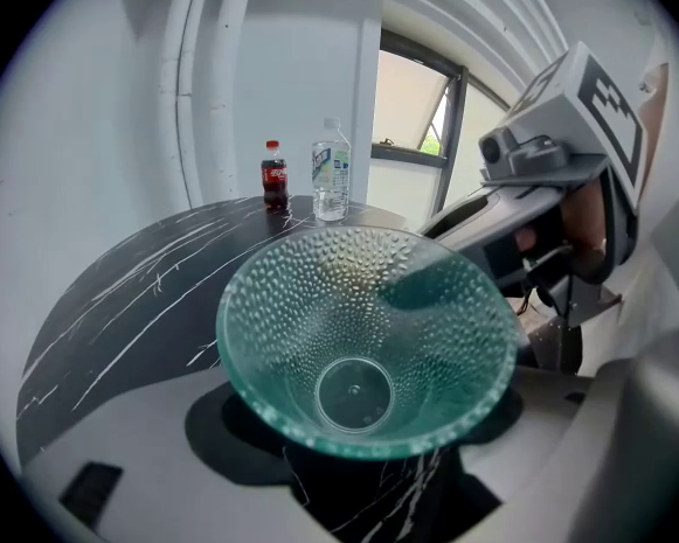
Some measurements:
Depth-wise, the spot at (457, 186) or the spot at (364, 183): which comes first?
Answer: The spot at (364, 183)
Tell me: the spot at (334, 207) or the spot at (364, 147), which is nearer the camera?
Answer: The spot at (334, 207)
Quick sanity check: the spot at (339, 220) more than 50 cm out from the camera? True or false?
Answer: False
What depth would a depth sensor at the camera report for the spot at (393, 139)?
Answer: About 121.0 cm
